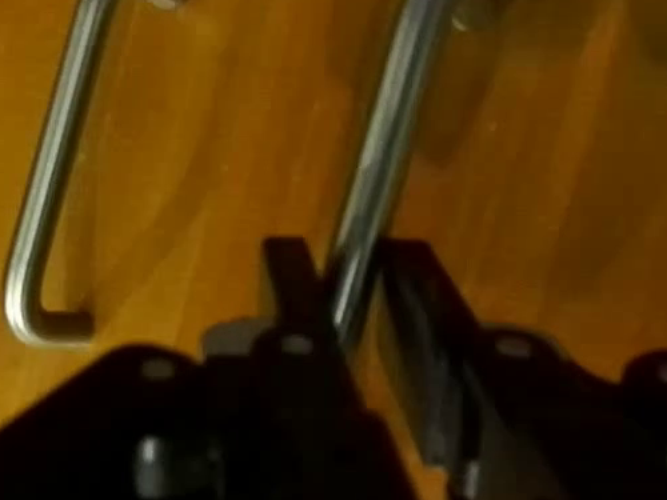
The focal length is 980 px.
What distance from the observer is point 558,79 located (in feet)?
0.712

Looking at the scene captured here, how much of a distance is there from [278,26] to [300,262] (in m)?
0.105

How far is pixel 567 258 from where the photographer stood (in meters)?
0.213

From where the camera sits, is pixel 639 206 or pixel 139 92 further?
pixel 139 92

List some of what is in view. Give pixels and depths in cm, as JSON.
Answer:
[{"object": "metal cabinet handle", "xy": [398, 87], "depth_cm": 19.1}]

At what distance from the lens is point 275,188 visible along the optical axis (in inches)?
9.50

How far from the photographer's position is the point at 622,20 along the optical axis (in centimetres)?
21.3

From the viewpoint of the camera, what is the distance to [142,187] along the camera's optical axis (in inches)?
10.15

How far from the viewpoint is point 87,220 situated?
26.3 centimetres

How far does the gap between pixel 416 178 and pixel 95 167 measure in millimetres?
93

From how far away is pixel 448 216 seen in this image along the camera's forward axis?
223mm

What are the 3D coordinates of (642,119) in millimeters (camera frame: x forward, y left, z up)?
(210, -61, 27)

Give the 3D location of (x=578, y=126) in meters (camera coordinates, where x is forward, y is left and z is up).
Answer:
(0.214, -0.050, 0.026)

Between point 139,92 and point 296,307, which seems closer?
point 296,307

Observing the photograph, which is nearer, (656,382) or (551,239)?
(656,382)

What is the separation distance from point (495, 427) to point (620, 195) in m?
0.104

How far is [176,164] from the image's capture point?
254 millimetres

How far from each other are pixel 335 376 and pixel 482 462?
0.022 m
